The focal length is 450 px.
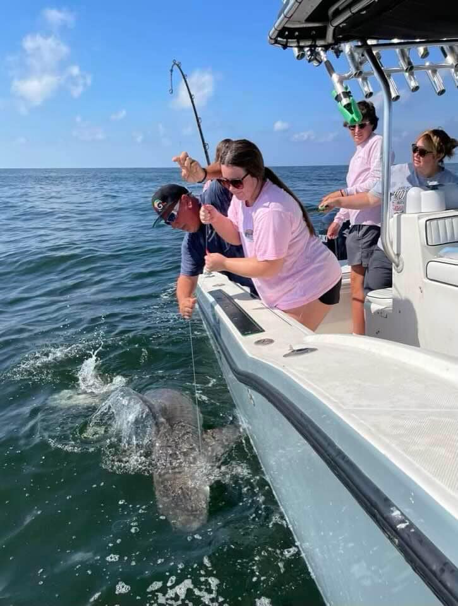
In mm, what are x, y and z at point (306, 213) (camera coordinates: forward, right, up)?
(2584, 442, 508)

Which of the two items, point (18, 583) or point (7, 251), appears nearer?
point (18, 583)

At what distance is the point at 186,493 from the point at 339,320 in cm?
219

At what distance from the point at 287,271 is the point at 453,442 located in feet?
5.31

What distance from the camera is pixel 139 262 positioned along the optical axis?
9508 mm

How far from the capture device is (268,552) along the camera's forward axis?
2.38m

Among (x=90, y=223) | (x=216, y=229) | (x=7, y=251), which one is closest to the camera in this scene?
(x=216, y=229)

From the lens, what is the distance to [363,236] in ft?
11.5

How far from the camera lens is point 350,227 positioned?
3.67 meters

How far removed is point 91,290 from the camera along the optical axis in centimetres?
766

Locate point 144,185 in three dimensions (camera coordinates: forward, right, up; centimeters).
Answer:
(3941, -729, 1022)

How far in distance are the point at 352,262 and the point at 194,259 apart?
1311mm

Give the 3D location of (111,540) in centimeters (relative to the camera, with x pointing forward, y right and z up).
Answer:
(257, -66, -134)

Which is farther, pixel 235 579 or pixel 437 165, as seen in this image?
pixel 437 165

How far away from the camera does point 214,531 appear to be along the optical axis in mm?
2572

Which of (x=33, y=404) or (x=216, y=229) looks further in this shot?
(x=33, y=404)

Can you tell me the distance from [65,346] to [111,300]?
6.09 ft

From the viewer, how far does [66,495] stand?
9.61 ft

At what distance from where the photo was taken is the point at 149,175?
67.9 m

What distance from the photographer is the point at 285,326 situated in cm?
273

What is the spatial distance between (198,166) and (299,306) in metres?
1.07

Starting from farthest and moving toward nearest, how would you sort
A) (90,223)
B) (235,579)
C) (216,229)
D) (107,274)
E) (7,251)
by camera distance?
1. (90,223)
2. (7,251)
3. (107,274)
4. (216,229)
5. (235,579)

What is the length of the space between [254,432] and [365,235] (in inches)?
67.9
